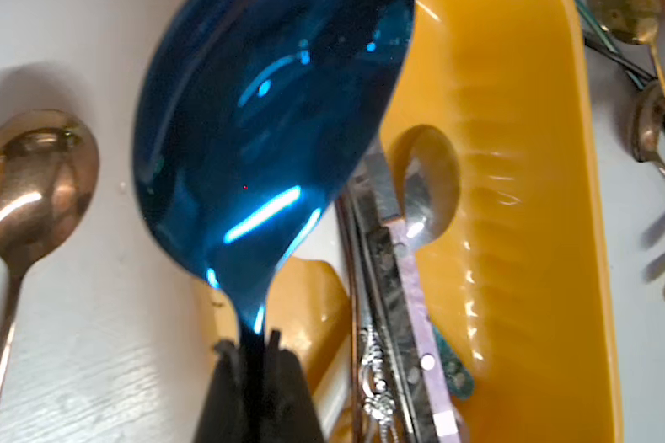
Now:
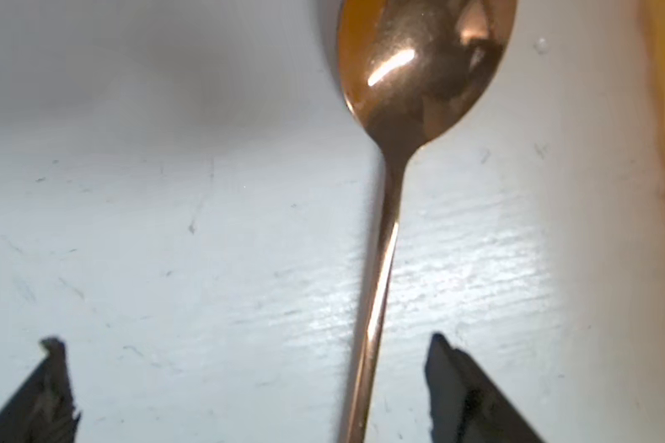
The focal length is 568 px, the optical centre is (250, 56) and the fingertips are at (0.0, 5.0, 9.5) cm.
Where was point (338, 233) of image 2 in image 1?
out of view
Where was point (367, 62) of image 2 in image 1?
out of view
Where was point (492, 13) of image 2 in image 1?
[77, 175]
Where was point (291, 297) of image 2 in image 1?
out of view
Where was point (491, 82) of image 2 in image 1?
[83, 218]
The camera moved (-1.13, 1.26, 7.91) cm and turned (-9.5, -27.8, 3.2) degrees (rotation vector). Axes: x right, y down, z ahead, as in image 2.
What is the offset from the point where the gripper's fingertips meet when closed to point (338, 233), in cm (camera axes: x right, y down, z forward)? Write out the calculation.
Match in image 1: out of view, so can't triangulate
Estimated depth ≈ 15.1 cm
Right of the camera ≈ 2.3 cm
Down from the camera ≈ 4.4 cm
From the fingertips = (right, down, depth) - fingertips = (2.3, 4.4, 15.1) - (0.0, 5.0, 9.5) = (2.3, -0.6, 5.6) cm
Between the fingers? no
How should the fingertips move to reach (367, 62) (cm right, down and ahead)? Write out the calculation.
Match in image 1: out of view, so can't triangulate
Estimated depth ≈ 12.9 cm
Right of the camera = (x - centre x) × depth / focal length = (367 - 250) × 12.9 / 568 = 2.7 cm
Down from the camera = (y - centre y) × depth / focal length = (62 - 56) × 12.9 / 568 = 0.1 cm
From the fingertips = (right, down, depth) - fingertips = (2.7, 0.1, 12.9) - (0.0, 5.0, 9.5) = (2.7, -4.9, 3.4) cm
Between the fingers? no
